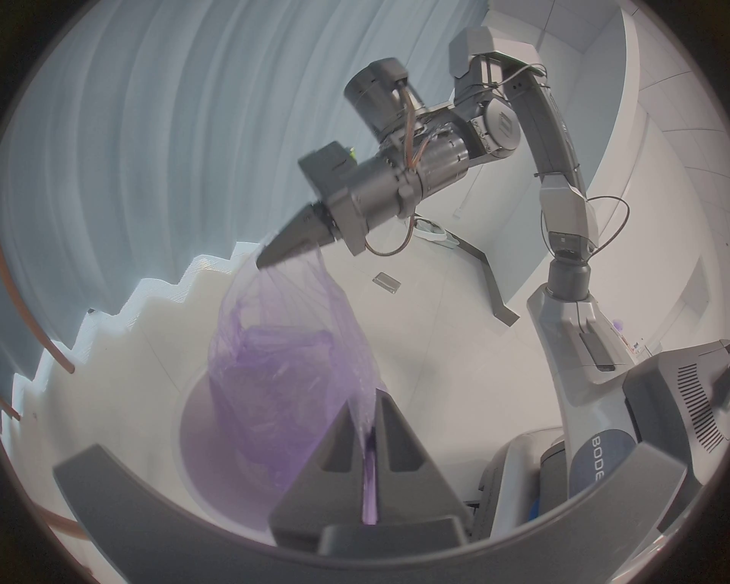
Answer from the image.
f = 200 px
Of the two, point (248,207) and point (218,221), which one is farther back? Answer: point (248,207)
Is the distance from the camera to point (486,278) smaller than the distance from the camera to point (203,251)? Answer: no
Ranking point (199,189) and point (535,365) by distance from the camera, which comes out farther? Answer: point (535,365)
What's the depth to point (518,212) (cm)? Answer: approx. 140.9 cm
